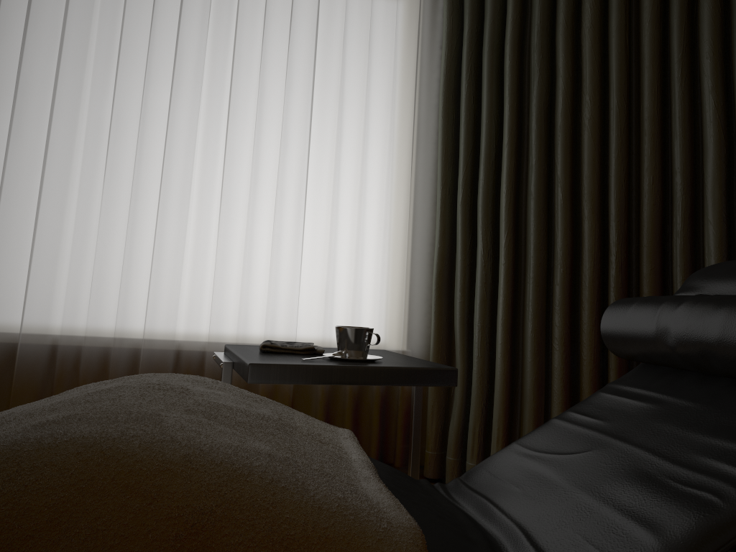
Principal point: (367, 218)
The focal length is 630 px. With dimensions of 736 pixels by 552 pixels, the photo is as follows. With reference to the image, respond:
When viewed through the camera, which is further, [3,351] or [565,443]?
[3,351]

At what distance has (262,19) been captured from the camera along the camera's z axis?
2622 millimetres

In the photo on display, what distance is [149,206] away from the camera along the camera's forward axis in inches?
96.9

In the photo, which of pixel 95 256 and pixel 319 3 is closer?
pixel 95 256

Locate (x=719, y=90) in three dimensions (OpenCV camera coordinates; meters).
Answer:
(1.12, -0.41, 2.03)

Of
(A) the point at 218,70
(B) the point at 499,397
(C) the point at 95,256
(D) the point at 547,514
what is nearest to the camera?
(D) the point at 547,514

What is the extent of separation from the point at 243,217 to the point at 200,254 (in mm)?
216

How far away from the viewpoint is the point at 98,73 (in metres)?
2.46

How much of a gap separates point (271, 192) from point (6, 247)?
3.25 ft

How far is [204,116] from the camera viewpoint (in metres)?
2.54

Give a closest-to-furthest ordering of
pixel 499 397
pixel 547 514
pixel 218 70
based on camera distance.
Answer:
pixel 547 514 → pixel 499 397 → pixel 218 70

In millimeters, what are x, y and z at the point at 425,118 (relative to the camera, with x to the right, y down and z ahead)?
(240, -420, 2669)

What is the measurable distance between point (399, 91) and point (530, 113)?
1.94 feet

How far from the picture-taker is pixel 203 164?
2.50m

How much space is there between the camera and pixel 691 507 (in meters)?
0.80

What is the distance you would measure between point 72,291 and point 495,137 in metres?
1.69

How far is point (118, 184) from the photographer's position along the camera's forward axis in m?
2.44

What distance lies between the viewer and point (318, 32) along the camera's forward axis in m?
2.66

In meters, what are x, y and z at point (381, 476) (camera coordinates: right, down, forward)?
(0.02, 0.43, 1.05)

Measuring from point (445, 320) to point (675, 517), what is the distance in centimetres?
168

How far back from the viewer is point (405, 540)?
685 mm

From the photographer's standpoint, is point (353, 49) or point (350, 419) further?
point (353, 49)

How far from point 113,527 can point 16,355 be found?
2021 millimetres
